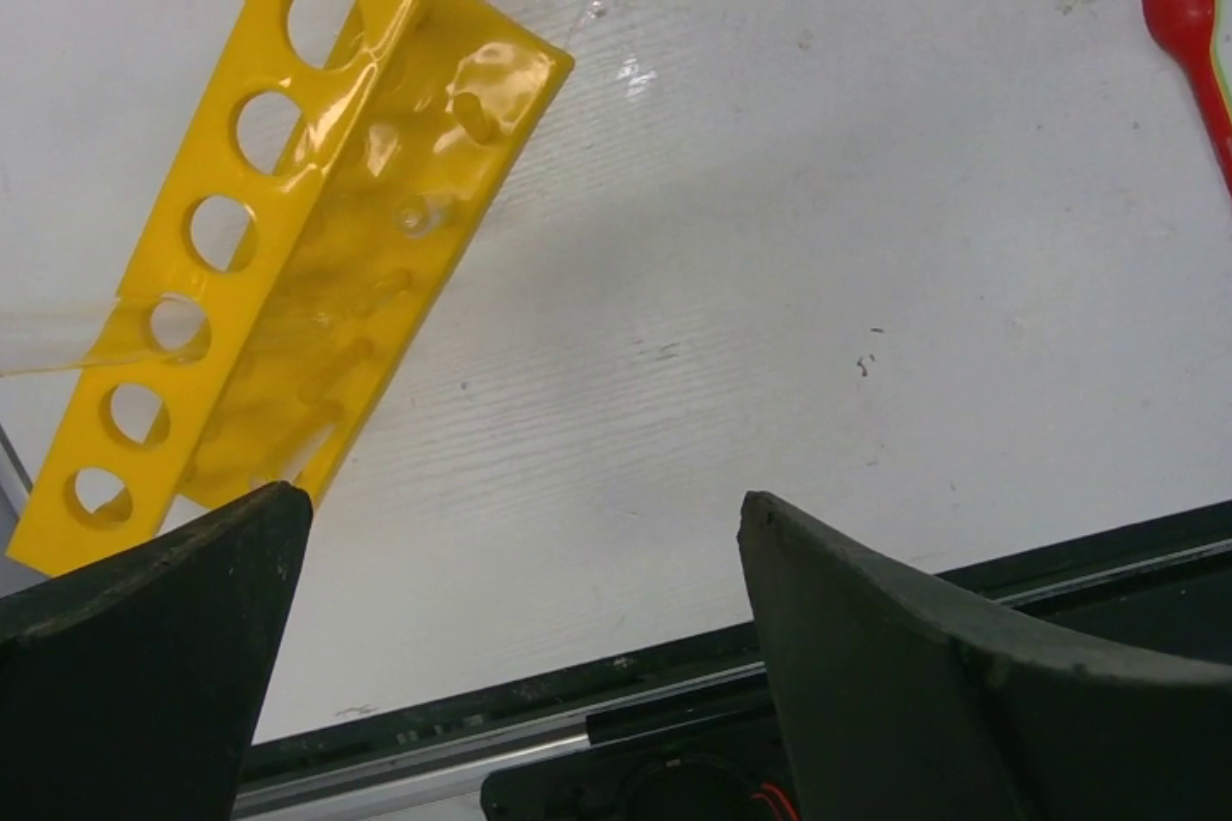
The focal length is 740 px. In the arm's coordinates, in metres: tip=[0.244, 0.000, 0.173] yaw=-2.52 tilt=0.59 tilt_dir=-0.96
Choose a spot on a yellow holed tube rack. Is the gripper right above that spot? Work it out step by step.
Yellow holed tube rack: pixel (425, 98)
Where the gripper would land: (535, 341)
Gap right in the picture ≈ -0.040 m
Gap up in the picture ≈ 0.092 m
Picture right, in the arm's axes = (cos(yaw), sin(yaw)) = (cos(-2.52), sin(-2.52)) = (-0.813, -0.582)
Picture up, in the arm's axes = (-sin(yaw), cos(yaw)) = (0.582, -0.813)
Move = gap right × picture right + gap up × picture up = -0.040 × (-0.813, -0.582) + 0.092 × (0.582, -0.813) = (0.086, -0.052) m
Target = tip + move = (0.244, 0.000) + (0.086, -0.052) = (0.330, -0.052) m
Distance to move = √(0.086² + (-0.052)²) = 0.100 m
Lined up (within 0.02 m)? 0.100 ≥ 0.02, so no
